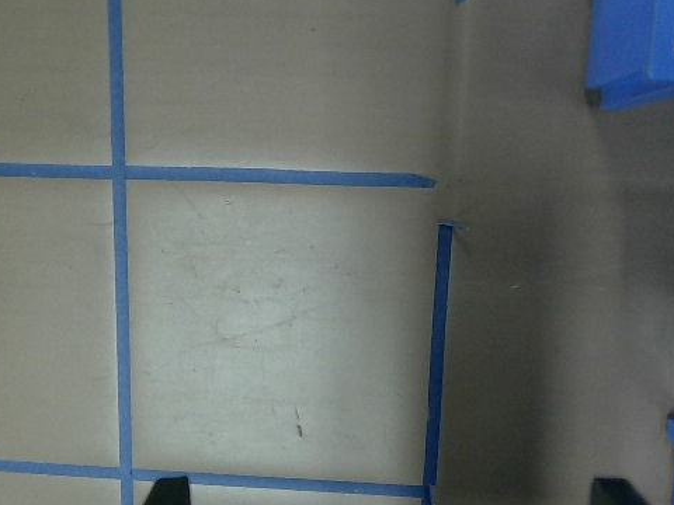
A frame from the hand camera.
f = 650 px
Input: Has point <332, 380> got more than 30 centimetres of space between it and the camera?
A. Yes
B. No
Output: A
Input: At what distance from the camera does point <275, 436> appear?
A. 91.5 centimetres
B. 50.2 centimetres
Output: B
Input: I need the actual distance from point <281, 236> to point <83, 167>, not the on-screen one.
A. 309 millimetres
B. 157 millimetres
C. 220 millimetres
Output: B
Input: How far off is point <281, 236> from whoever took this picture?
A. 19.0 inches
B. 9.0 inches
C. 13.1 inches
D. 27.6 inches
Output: A
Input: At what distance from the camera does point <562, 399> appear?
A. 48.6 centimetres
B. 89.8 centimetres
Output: A
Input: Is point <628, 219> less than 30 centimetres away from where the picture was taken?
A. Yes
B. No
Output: B
